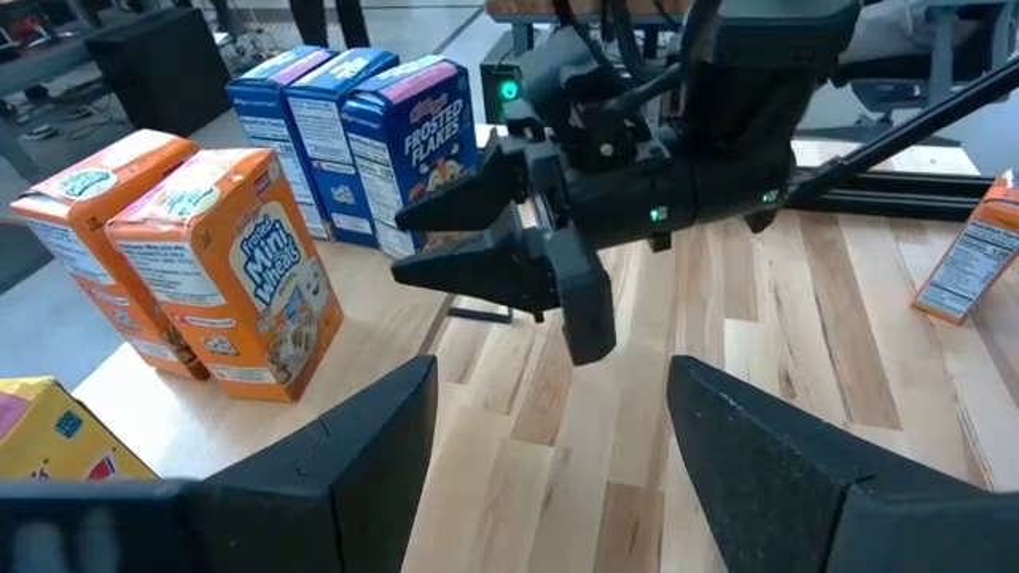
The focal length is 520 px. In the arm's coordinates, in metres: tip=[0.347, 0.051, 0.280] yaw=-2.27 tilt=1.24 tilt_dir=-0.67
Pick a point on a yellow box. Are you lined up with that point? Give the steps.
Yellow box: pixel (58, 446)
Going straight down, the gripper lands: below the image
Error right in the image ~ -0.151 m
Error up in the image ~ 0.017 m
Image right, in the arm's axes = (cos(yaw), sin(yaw)) = (cos(-2.27), sin(-2.27)) = (-0.644, -0.765)
Image up, in the arm's axes = (-sin(yaw), cos(yaw)) = (0.765, -0.644)
Move = error right * image right + error up * image up = -0.151 * (-0.644, -0.765) + 0.017 * (0.765, -0.644) = (0.110, 0.105) m
Goal = tip + move = (0.347, 0.051) + (0.110, 0.105) = (0.457, 0.156) m
Distance to move = sqrt(0.110**2 + 0.105**2) = 0.152 m
Lined up (within 0.02 m)? 0.152 >= 0.02, so no
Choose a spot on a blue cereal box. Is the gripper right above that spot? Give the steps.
Blue cereal box: pixel (316, 94)
Going straight down, the gripper lands: below the image
Error right in the image ~ -0.132 m
Error up in the image ~ 0.243 m
Image right, in the arm's axes = (cos(yaw), sin(yaw)) = (cos(-2.27), sin(-2.27)) = (-0.644, -0.765)
Image up, in the arm's axes = (-sin(yaw), cos(yaw)) = (0.765, -0.644)
Move = error right * image right + error up * image up = -0.132 * (-0.644, -0.765) + 0.243 * (0.765, -0.644) = (0.271, -0.056) m
Goal = tip + move = (0.347, 0.051) + (0.271, -0.056) = (0.618, -0.005) m
Distance to move = sqrt(0.271**2 + (-0.056)**2) = 0.277 m
Lined up (within 0.02 m)? 0.277 >= 0.02, so no
